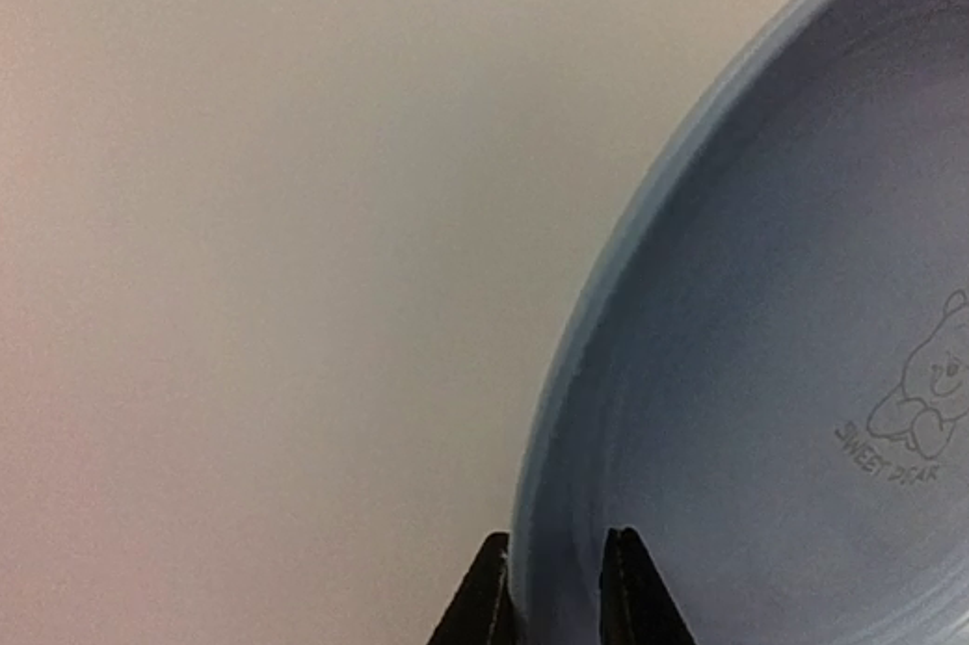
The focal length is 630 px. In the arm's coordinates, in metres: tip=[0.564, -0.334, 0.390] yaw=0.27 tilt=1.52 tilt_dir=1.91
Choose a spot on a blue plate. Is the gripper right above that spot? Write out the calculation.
Blue plate: at (878, 355)
Where the gripper would land: (574, 565)
Offset right in the picture ≈ 0.046 m
Offset up in the picture ≈ 0.033 m
Picture right, in the arm's axes = (cos(yaw), sin(yaw)) = (cos(0.27), sin(0.27)) = (0.964, 0.267)
Picture up, in the arm's axes = (-sin(yaw), cos(yaw)) = (-0.267, 0.964)
Move = offset right * picture right + offset up * picture up = 0.046 * (0.964, 0.267) + 0.033 * (-0.267, 0.964) = (0.036, 0.044) m
Target = tip + move = (0.564, -0.334) + (0.036, 0.044) = (0.600, -0.290) m
Length of the move = sqrt(0.036^2 + 0.044^2) = 0.057 m
Lined up (within 0.02 m)? 0.057 >= 0.02, so no
